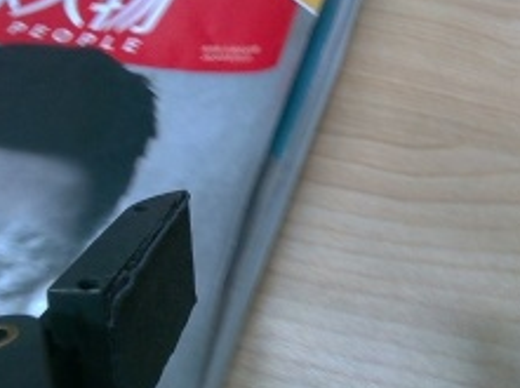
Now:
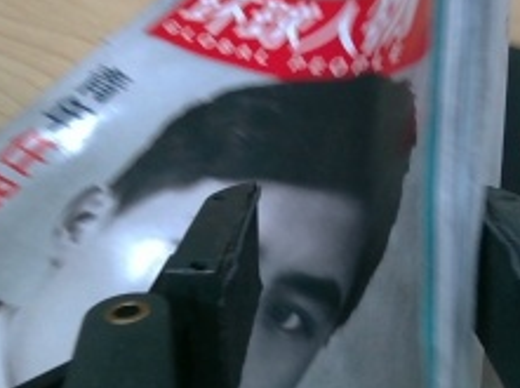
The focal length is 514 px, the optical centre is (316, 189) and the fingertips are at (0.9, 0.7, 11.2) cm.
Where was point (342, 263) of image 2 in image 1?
[63, 226]
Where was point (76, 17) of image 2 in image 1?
out of view
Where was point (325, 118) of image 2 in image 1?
[49, 85]
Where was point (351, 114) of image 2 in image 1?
[77, 83]
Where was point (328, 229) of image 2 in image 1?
[46, 190]
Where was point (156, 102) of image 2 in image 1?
out of view
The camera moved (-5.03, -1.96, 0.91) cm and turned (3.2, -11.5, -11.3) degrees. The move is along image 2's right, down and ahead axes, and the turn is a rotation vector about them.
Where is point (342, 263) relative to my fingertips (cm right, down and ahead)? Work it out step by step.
Match in image 1: (63, 226)
Lens distortion: small
Without the rotation = (63, 226) rotated by (-3.2, 11.5, 11.3) degrees = (175, 214)
Parallax in x = 175 − 342 = -167 px
Pixels from centre = 175 − 316 = -141 px
Depth = (focal length × move right − pixels from centre × move ahead) ÷ parallax = (514 × (-5.03) − (-141) × 0.91) ÷ (-167) = (-2585.42 − (-128.31)) ÷ (-167) = -2457.11 ÷ (-167) = 14.7 cm
Right of the camera = (x − centre x) × depth ÷ focal length = (342 − 316) × 14.7 ÷ 514 = 0.7 cm
Down from the camera = (y − centre y) × depth ÷ focal length = (263 − 189) × 14.7 ÷ 514 = 2.1 cm
From the fingertips = (right, down, depth) − fingertips = (0.7, 2.1, 14.7) − (0.9, 0.7, 11.2) = (-0.2, 1.4, 3.5) cm
Between the fingers? no
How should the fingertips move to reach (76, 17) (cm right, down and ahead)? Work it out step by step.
Match in image 1: out of view, so can't triangulate
Depth ≈ 24.2 cm
Right of the camera = (x − centre x) × depth ÷ focal length = (76 − 316) × 24.2 ÷ 514 = -11.3 cm
Down from the camera = (y − centre y) × depth ÷ focal length = (17 − 189) × 24.2 ÷ 514 = -8.1 cm
From the fingertips = (right, down, depth) − fingertips = (-11.3, -8.1, 24.2) − (0.9, 0.7, 11.2) = (-12.2, -8.8, 13.0) cm
Between the fingers? no
